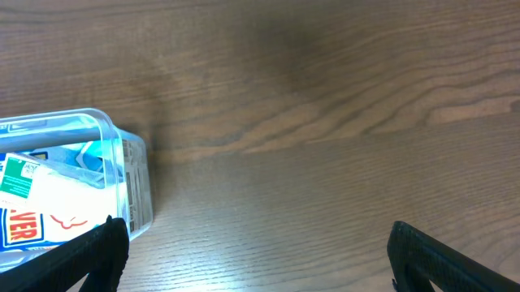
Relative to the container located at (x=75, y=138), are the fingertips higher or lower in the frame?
lower

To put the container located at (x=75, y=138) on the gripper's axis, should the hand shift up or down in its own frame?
down

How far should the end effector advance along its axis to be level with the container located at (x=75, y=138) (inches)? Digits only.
7.0

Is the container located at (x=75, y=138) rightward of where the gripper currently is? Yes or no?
no

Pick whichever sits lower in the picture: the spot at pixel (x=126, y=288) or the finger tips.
the spot at pixel (x=126, y=288)

